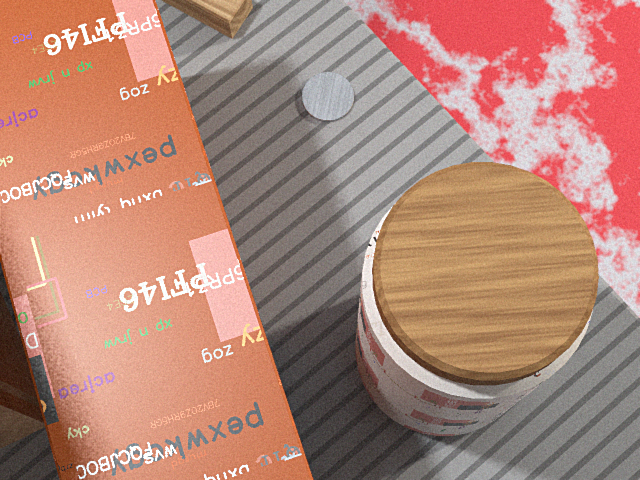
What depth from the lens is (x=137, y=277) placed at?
12.34 inches

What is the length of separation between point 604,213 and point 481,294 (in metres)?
0.831

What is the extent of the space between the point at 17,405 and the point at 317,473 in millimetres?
121

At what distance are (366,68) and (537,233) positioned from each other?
19.3 cm

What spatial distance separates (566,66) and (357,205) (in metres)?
0.735

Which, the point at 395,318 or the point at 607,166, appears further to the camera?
the point at 607,166

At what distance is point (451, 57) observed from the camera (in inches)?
45.87

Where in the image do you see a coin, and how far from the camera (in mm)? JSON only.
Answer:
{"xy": [327, 96], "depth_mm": 496}

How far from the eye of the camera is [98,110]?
1.071 ft

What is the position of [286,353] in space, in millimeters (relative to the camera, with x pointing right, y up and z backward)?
(-14, -47, -469)

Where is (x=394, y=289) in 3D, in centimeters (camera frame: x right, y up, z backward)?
(2.1, -1.4, -32.5)

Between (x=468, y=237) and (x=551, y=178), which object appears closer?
(x=468, y=237)

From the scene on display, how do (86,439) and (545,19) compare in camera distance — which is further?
(545,19)

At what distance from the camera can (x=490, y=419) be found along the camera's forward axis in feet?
1.374

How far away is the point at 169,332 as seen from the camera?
12.18 inches

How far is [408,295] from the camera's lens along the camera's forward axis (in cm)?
32.4

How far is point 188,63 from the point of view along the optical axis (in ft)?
1.649

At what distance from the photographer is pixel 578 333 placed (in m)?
0.322
